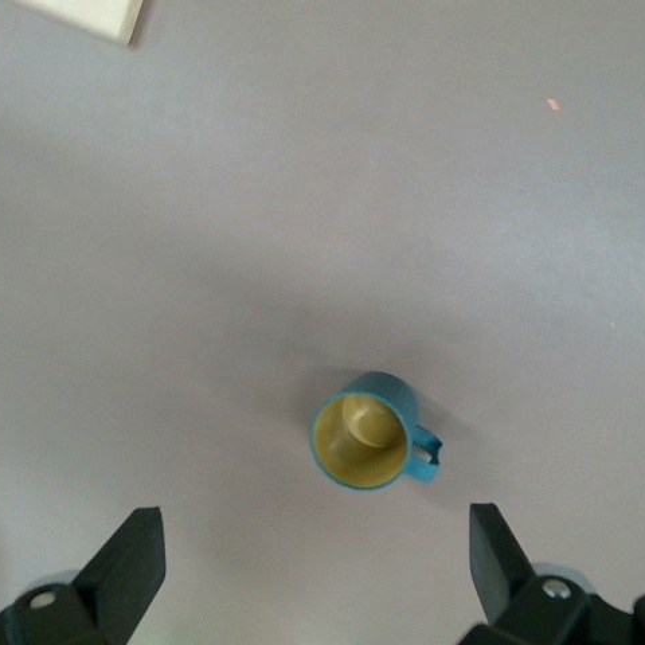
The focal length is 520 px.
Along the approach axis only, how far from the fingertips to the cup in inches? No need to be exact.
Roughly 12 in.
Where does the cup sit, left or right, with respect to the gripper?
Right, as far as I can tell.
